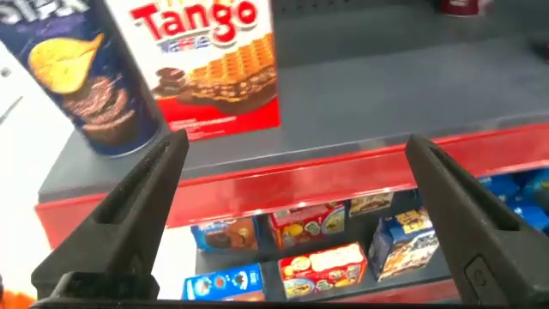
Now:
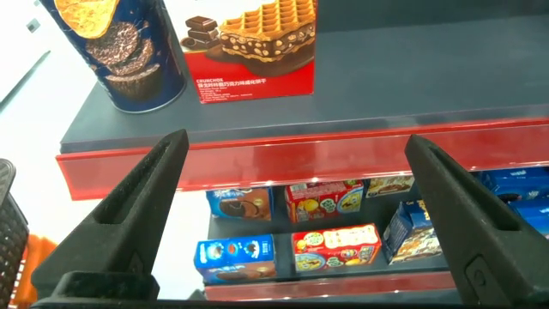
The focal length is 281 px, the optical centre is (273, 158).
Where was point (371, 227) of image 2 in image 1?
[356, 245]
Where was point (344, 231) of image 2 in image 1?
[329, 252]
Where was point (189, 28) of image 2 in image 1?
[159, 78]
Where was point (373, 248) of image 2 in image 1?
[360, 267]
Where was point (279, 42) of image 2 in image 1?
[243, 84]
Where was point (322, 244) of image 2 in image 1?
[310, 267]
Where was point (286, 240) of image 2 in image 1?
[273, 268]
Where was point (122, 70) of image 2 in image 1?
[98, 119]
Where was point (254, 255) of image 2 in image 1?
[242, 286]
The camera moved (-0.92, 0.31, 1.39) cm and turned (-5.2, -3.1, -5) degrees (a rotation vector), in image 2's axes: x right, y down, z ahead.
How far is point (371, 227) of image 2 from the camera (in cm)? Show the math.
Match in image 1: (356, 245)
Lens distortion: small
Without the rotation = (356, 245) rotated by (5.2, 3.1, 5) degrees = (364, 226)
Parallax in x = 364 − 371 = -7 px, too small to triangulate
Depth ≈ 46.4 cm
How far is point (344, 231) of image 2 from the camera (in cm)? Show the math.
Match in image 1: (329, 252)
Lens distortion: small
Without the rotation = (329, 252) rotated by (5.2, 3.1, 5) degrees = (336, 230)
Parallax in x = 336 − 344 = -8 px, too small to triangulate
Depth ≈ 46.1 cm
